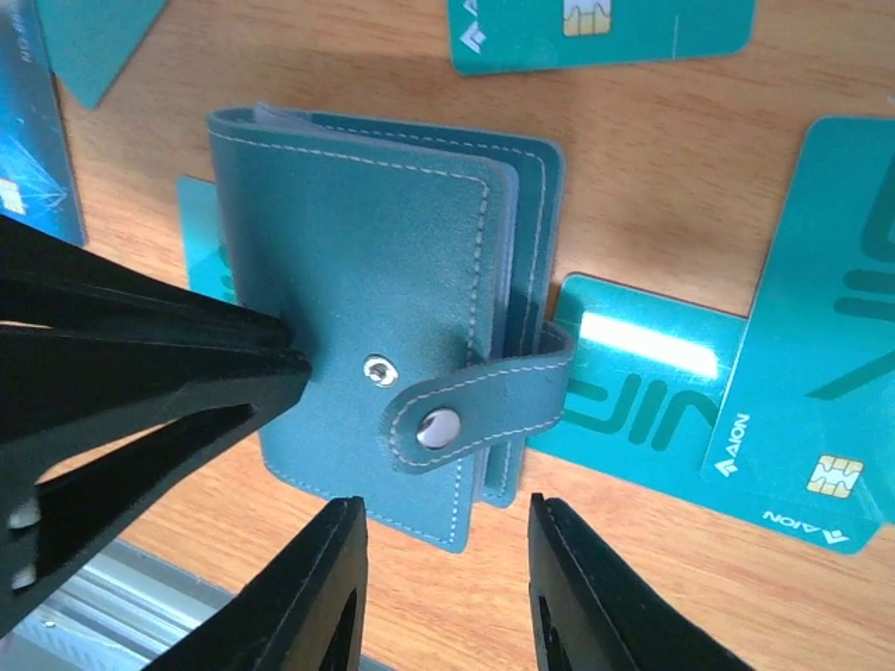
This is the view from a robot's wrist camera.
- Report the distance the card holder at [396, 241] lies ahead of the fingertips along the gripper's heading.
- 3.6 cm
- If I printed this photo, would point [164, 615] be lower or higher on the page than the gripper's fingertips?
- lower
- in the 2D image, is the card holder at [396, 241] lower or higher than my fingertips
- higher
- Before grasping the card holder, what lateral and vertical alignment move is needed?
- left 1.0 cm; up 4.0 cm
